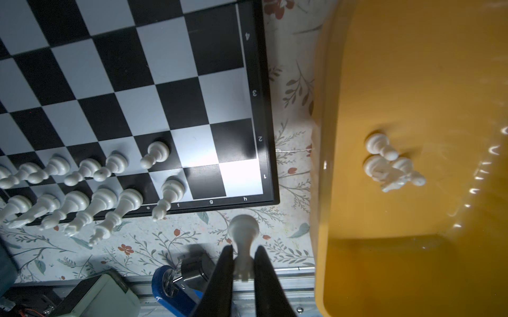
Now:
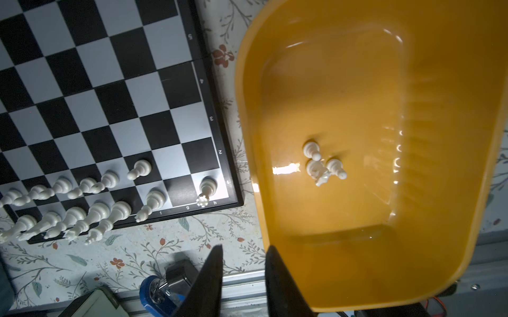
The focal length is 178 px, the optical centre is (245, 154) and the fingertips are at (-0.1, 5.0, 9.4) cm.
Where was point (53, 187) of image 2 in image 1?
[46, 168]
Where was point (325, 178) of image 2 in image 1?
[400, 185]
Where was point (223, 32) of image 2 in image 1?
out of view
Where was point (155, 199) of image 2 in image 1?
[173, 191]
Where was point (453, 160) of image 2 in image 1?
out of view
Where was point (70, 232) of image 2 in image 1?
[70, 226]
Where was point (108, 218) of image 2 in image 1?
[116, 209]
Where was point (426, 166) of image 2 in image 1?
out of view
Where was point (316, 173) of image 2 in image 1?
[382, 175]
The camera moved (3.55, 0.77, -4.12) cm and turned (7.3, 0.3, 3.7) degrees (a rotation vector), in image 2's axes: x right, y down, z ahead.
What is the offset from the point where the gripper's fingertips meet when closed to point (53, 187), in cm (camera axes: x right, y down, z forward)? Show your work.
Same point in image 1: (46, 168)
Lens distortion: small
Without the rotation = (46, 168) rotated by (-7.3, -0.3, -3.7) degrees = (41, 205)
Shift in y = 205 - 187 = 18 px
Pixels from centre = 205 - 154 = 51 px
Depth = (focal length * move down - pixels from centre * move ahead) / shift = (178 * 0.77 - 51 * (-4.12)) / 18 = (137.06 - (-210.12)) / 18 = 347.18 / 18 = 19.3 cm
Right of the camera ~ -20.9 cm
Down from the camera ~ 3.4 cm
Offset = (right, down, depth) - fingertips = (-20.9, 3.4, 19.3) - (-0.1, 5.0, 9.4) = (-20.8, -1.6, 9.9) cm
Between the fingers? no
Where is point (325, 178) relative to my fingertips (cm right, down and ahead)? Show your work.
Same point in image 1: (400, 185)
Lens distortion: small
Without the rotation = (400, 185) rotated by (-7.3, -0.3, -3.7) degrees = (405, 198)
Shift in x = 405 - 325 = 80 px
Pixels from centre = 405 - 245 = 160 px
Depth = (focal length * move right - pixels from centre * move ahead) / shift = (178 * 3.55 - 160 * (-4.12)) / 80 = (631.9 - (-659.2)) / 80 = 1291.1 / 80 = 16.1 cm
Right of the camera = (x - centre x) * depth / focal length = (325 - 245) * 16.1 / 178 = 7.2 cm
Down from the camera = (y - centre y) * depth / focal length = (178 - 154) * 16.1 / 178 = 2.2 cm
Offset = (right, down, depth) - fingertips = (7.2, 2.2, 16.1) - (-0.1, 5.0, 9.4) = (7.3, -2.8, 6.7) cm
Between the fingers? no
